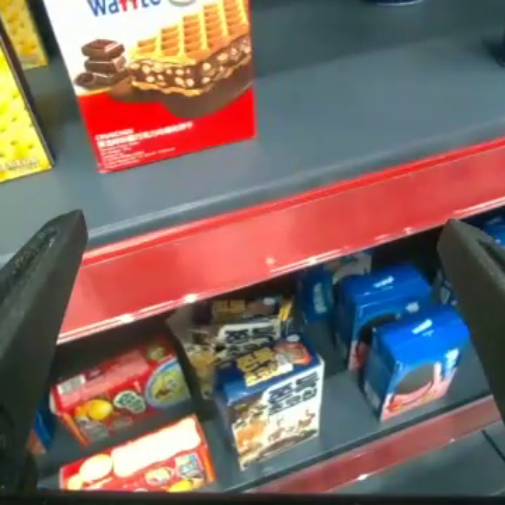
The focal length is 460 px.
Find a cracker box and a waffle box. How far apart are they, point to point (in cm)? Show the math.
Cracker box: at (156, 54), depth ≈ 23.5 cm
Waffle box: at (268, 393), depth ≈ 47.0 cm
Gap in the image plane ≈ 25.6 cm
Depth gap = 47.0 − 23.5 = 23.5 cm
Total distance = √(gap in the image plane² + depth gap²) = √(25.6² + 23.5²) = 34.8 cm
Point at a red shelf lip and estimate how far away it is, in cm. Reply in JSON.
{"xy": [195, 260], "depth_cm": 24.4}
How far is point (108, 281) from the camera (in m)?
0.235
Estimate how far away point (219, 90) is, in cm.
26.0
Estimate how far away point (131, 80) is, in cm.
24.0
